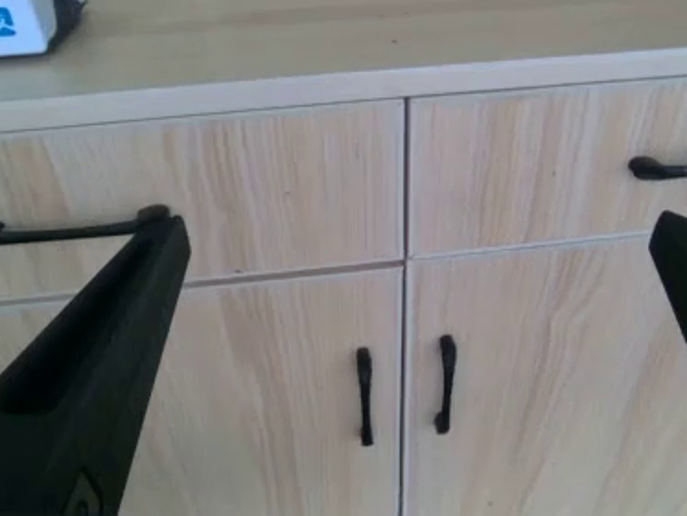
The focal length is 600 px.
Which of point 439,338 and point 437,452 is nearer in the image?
point 439,338

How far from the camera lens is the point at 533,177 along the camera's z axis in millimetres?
436

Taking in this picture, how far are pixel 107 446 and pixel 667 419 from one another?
75.5 centimetres

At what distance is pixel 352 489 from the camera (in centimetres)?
69.9

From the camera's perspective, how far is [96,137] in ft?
1.239

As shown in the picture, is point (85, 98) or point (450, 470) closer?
point (85, 98)

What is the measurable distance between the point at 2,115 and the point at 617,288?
1.618ft

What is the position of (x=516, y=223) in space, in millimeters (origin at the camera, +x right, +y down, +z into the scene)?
(137, -26, 463)

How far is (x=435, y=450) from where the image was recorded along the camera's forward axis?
2.178 ft

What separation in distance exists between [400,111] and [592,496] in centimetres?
65.7

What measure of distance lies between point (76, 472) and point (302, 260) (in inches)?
15.29

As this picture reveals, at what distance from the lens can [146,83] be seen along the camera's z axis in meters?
0.373

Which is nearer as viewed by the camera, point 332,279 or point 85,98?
point 85,98

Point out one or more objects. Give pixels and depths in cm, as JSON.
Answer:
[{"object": "drawers", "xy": [568, 166], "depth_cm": 43.3}]

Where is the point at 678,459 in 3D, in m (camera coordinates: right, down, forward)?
(0.438, 0.263, 0.754)

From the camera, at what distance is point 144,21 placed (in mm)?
458

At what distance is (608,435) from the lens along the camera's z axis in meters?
0.695

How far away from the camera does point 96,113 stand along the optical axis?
369mm
